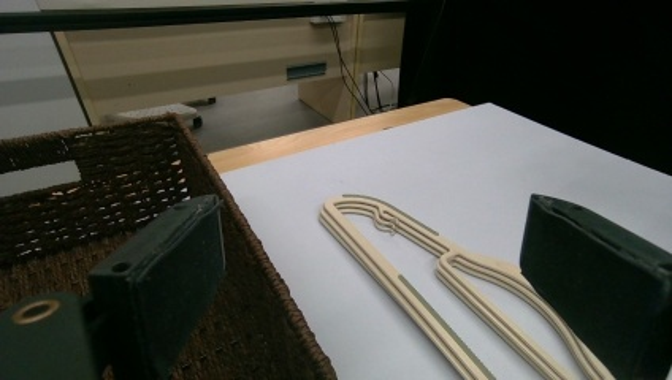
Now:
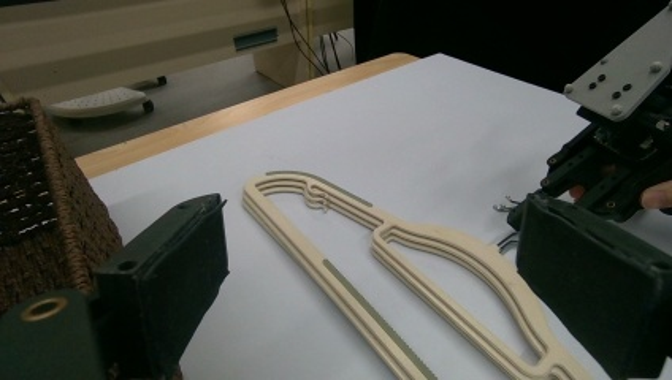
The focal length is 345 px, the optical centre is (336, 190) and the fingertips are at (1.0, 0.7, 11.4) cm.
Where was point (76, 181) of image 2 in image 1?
[205, 184]
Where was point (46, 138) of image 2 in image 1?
[198, 148]
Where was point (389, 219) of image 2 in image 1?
[454, 248]
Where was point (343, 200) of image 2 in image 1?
[411, 226]
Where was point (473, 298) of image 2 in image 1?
[533, 328]
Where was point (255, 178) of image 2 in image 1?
[333, 198]
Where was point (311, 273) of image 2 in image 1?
[386, 285]
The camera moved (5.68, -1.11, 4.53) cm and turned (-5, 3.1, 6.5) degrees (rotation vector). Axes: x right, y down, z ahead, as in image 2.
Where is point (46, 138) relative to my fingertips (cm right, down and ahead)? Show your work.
In image 1: (198, 148)
Lens distortion: small
Corrected for the turn = (198, 148) rotated by (5, -3.1, -6.5) degrees = (168, 133)
Parallax in x = 168 − 46 = 122 px
Pixels from centre = 168 − 336 = -168 px
Depth = (focal length × move right − pixels from centre × move ahead) ÷ parallax = (345 × 5.68 − (-168) × 4.53) ÷ 122 = (1959.6 − (-761.04)) ÷ 122 = 2720.64 ÷ 122 = 22.3 cm
Right of the camera ≈ -18.9 cm
Down from the camera ≈ -3.4 cm
Offset = (right, down, depth) − fingertips = (-18.9, -3.4, 22.3) − (1.0, 0.7, 11.4) = (-19.9, -4.1, 10.9) cm
Between the fingers? no
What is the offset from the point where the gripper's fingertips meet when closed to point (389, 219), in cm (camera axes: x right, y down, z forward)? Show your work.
In image 1: (454, 248)
Lens distortion: small
Corrected for the turn = (454, 248) rotated by (5, -3.1, -6.5) degrees = (437, 204)
Parallax in x = 437 − 389 = 48 px
Pixels from centre = 437 − 336 = 101 px
Depth = (focal length × move right − pixels from centre × move ahead) ÷ parallax = (345 × 5.68 − 101 × 4.53) ÷ 48 = (1959.6 − 457.53) ÷ 48 = 1502.07 ÷ 48 = 31.3 cm
Right of the camera = (x − centre x) × depth ÷ focal length = (389 − 336) × 31.3 ÷ 345 = 4.8 cm
Down from the camera = (y − centre y) × depth ÷ focal length = (219 − 190) × 31.3 ÷ 345 = 2.6 cm
Offset = (right, down, depth) − fingertips = (4.8, 2.6, 31.3) − (1.0, 0.7, 11.4) = (3.8, 1.9, 19.9) cm
Between the fingers? no
